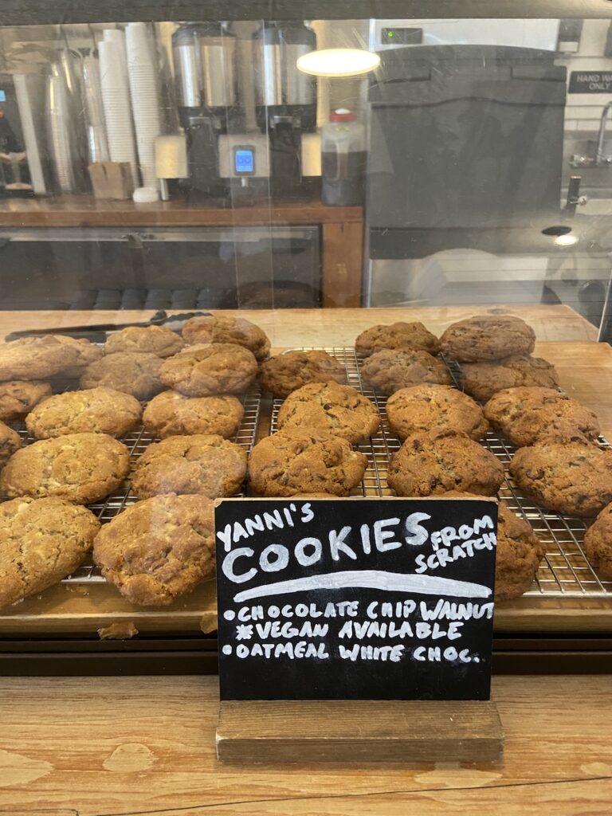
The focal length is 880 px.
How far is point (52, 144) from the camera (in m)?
0.728
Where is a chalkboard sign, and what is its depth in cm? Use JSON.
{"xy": [355, 599], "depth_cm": 49.4}
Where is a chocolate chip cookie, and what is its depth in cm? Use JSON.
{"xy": [158, 548], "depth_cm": 54.4}
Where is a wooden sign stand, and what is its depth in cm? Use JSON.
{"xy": [358, 732], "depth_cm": 49.2}
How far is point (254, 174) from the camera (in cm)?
77.3
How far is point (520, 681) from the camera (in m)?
0.541
